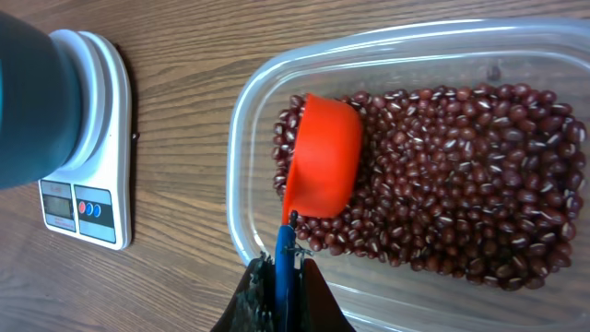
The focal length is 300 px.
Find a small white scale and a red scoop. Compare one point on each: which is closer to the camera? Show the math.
Small white scale: pixel (85, 189), depth ≈ 30.9 cm
Red scoop: pixel (324, 164), depth ≈ 13.9 cm
Depths: 13.9 < 30.9
Closer: red scoop
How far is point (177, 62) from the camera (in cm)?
27.5
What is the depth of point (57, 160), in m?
0.27
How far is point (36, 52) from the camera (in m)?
0.24
